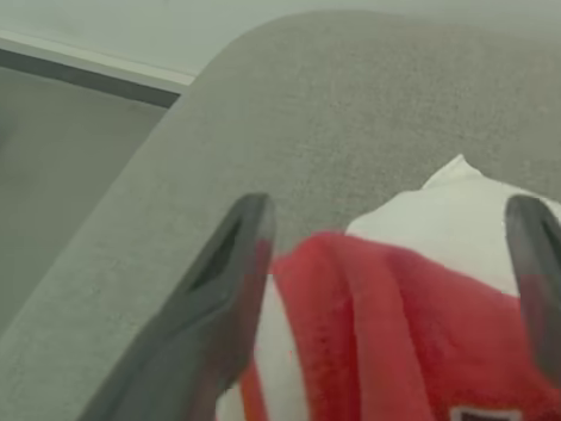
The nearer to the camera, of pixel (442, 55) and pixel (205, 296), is pixel (205, 296).
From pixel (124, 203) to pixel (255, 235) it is 17.7 centimetres.
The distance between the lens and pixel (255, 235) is 9.8 centimetres.
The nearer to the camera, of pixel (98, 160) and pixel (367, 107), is pixel (367, 107).
